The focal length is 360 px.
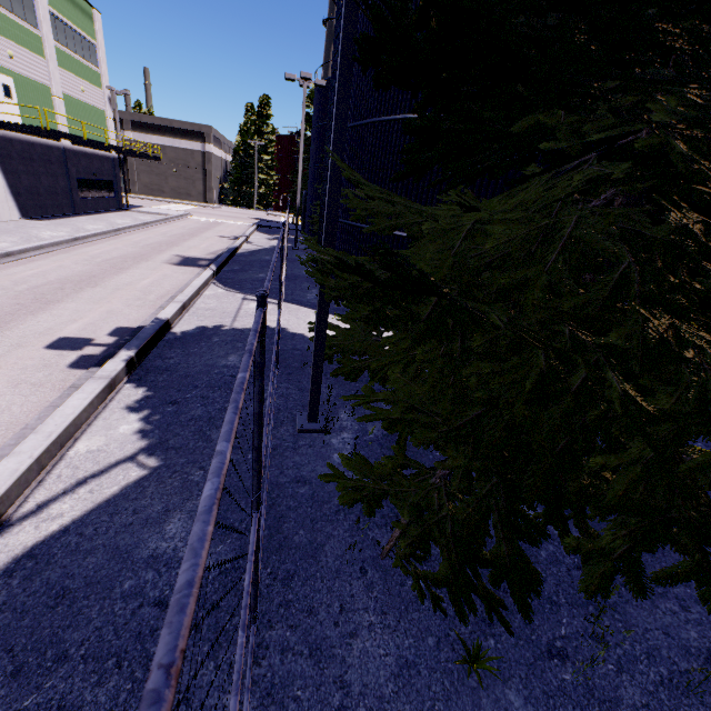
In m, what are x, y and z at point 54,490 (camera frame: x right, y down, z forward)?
(-4.02, 1.80, 4.75)

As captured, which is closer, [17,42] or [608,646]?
[608,646]

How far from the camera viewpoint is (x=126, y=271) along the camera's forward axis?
47.6 ft

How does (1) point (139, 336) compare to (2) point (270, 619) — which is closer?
(2) point (270, 619)

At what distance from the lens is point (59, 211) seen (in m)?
25.7

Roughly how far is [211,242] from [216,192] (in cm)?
4279

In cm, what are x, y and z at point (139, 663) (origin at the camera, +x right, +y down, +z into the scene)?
(-179, 255, 295)

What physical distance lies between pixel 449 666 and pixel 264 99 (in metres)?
69.5

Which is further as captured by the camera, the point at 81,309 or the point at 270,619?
the point at 81,309

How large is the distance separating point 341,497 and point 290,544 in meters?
1.79

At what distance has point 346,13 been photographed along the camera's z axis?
402 centimetres

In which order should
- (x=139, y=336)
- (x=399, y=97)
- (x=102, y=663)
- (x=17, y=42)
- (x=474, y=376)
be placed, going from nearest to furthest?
(x=102, y=663)
(x=474, y=376)
(x=139, y=336)
(x=399, y=97)
(x=17, y=42)

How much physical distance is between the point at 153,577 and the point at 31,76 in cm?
3288

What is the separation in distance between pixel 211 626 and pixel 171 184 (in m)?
65.4

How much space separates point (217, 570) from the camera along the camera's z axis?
12.3 ft

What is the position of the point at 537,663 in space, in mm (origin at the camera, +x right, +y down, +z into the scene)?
(1697, 2881, 3322)

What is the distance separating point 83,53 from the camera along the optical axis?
91.7ft

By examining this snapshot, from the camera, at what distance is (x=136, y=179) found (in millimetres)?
53969

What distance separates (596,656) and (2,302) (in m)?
14.4

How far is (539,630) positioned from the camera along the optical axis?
11.8 ft

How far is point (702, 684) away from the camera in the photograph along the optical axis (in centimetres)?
334

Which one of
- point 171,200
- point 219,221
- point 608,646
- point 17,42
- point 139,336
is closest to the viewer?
point 608,646

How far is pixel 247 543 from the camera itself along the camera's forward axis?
405 cm
